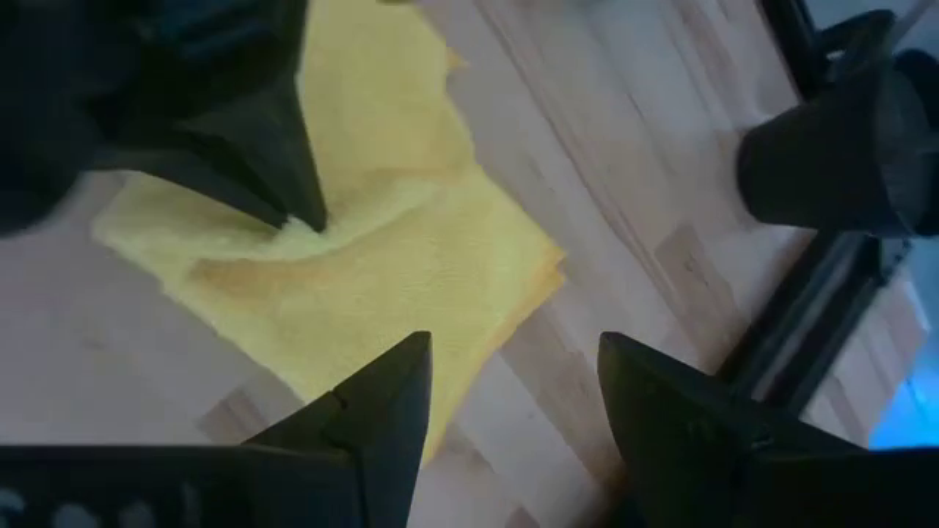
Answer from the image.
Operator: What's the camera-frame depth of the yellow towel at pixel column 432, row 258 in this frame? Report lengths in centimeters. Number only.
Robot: 25.2
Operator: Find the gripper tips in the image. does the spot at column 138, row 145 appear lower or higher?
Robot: higher
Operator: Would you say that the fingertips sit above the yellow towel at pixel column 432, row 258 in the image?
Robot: no
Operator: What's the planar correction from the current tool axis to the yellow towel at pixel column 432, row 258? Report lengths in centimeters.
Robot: left by 3.2, down by 2.9
